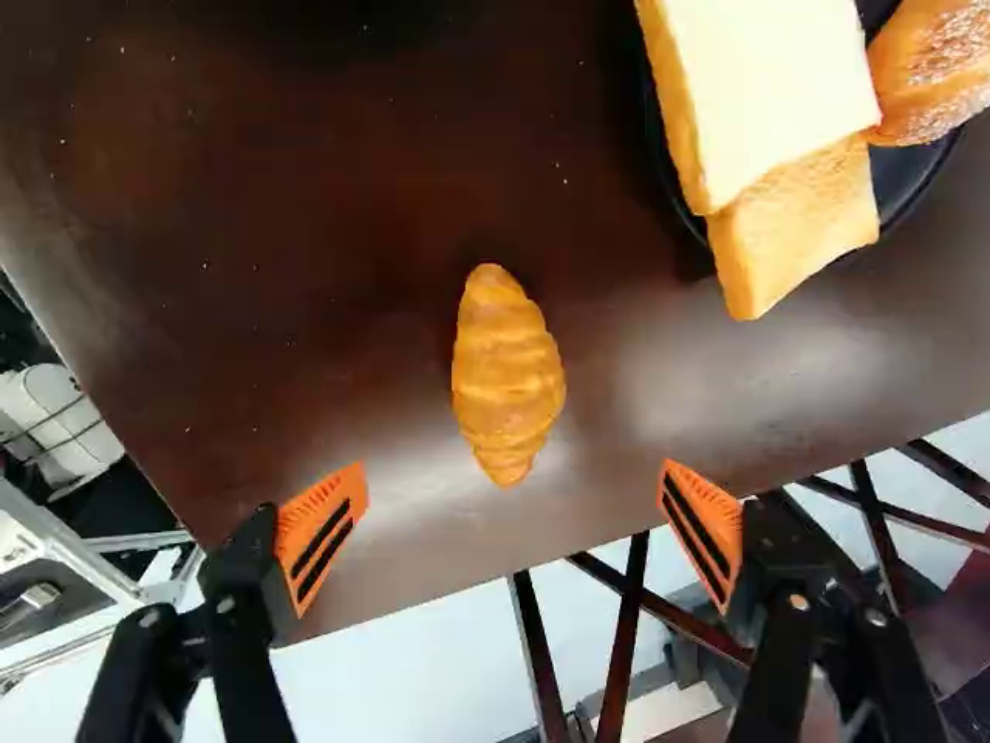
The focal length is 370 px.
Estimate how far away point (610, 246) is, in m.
0.22
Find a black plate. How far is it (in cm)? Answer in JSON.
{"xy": [922, 167], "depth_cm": 23.2}
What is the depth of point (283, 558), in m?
0.12
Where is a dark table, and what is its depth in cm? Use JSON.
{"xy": [232, 294], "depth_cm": 17.9}
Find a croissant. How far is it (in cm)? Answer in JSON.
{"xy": [508, 375], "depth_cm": 19.3}
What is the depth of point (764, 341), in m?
0.28
